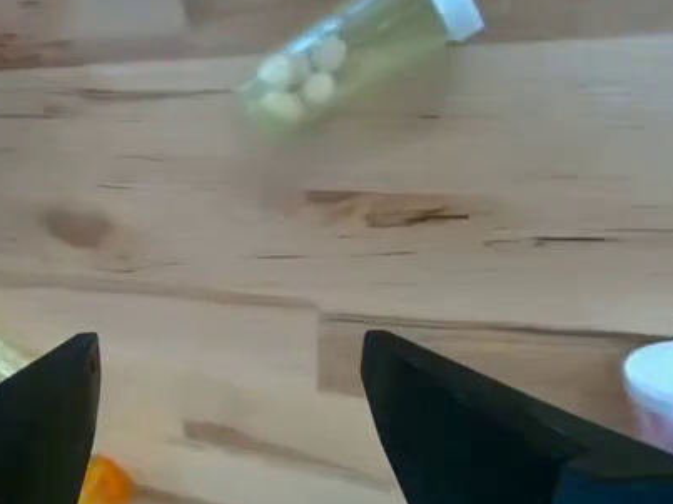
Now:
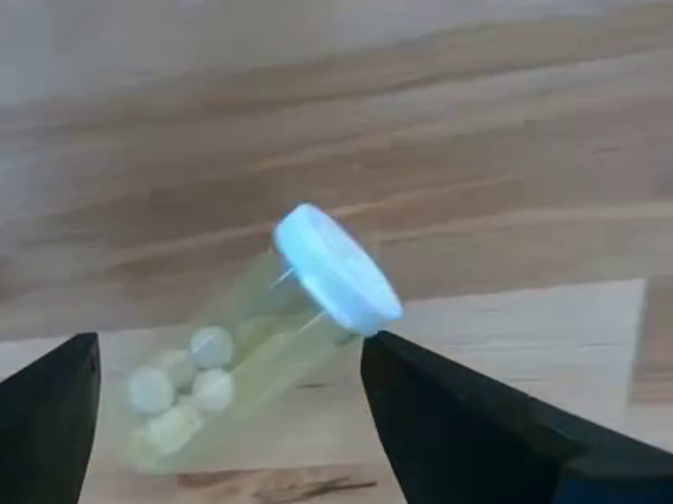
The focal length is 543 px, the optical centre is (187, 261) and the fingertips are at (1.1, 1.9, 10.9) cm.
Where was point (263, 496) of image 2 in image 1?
[372, 218]
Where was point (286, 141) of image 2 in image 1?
out of view
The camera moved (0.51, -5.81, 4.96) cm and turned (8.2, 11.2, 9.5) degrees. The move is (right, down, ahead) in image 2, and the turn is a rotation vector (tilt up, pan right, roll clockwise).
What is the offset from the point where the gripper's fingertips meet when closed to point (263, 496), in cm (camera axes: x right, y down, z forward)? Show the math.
In image 1: (372, 218)
Lens distortion: small
Corrected for the turn = (372, 218) rotated by (-8.2, -11.2, -9.5) degrees = (257, 276)
Disparity in y = 276 − 496 = -220 px
Pixels from centre = 276 − 261 = 15 px
Depth = (focal length × move down − pixels from centre × move ahead) ÷ disparity = (543 × (-5.81) − 15 × 4.96) ÷ (-220) = (-3154.83 − 74.4) ÷ (-220) = -3229.23 ÷ (-220) = 14.7 cm
Right of the camera = (x − centre x) × depth ÷ focal length = (263 − 187) × 14.7 ÷ 543 = 2.1 cm
Down from the camera = (y − centre y) × depth ÷ focal length = (496 − 261) × 14.7 ÷ 543 = 6.4 cm
Offset = (right, down, depth) − fingertips = (2.1, 6.4, 14.7) − (1.1, 1.9, 10.9) = (1.0, 4.5, 3.8) cm
Is that point where the fingertips would close? no
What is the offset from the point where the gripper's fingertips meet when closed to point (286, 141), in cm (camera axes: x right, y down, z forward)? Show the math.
In image 1: out of view, so can't triangulate
Depth ≈ 10.8 cm
Right of the camera = (x − centre x) × depth ÷ focal length = (286 − 187) × 10.8 ÷ 543 = 2.0 cm
Down from the camera = (y − centre y) × depth ÷ focal length = (141 − 261) × 10.8 ÷ 543 = -2.4 cm
Offset = (right, down, depth) − fingertips = (2.0, -2.4, 10.8) − (1.1, 1.9, 10.9) = (0.9, -4.3, -0.1) cm
Is that point where the fingertips would close? no
